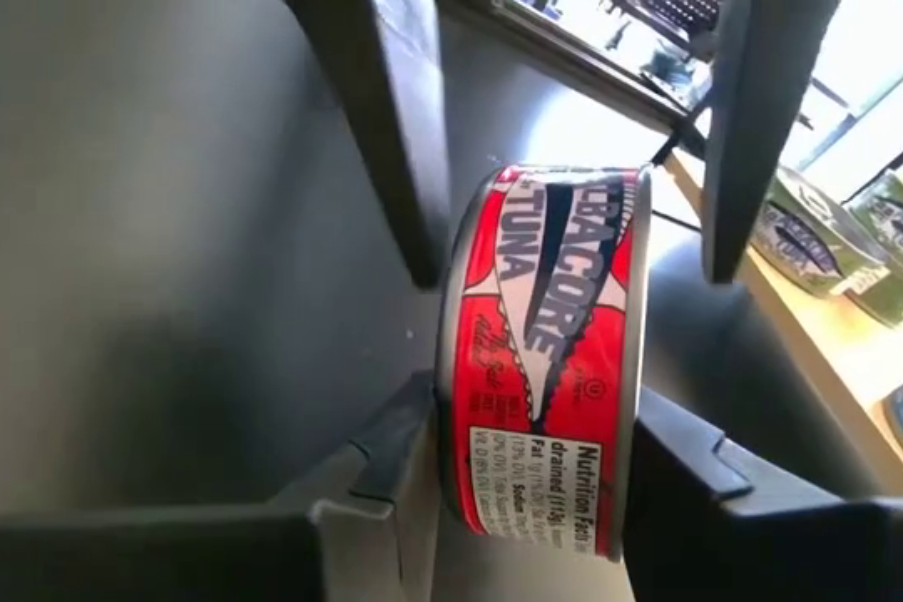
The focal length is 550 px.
[request] Let me know the depth of the red tuna can. In inches, please. Digits only.
[reply] 3
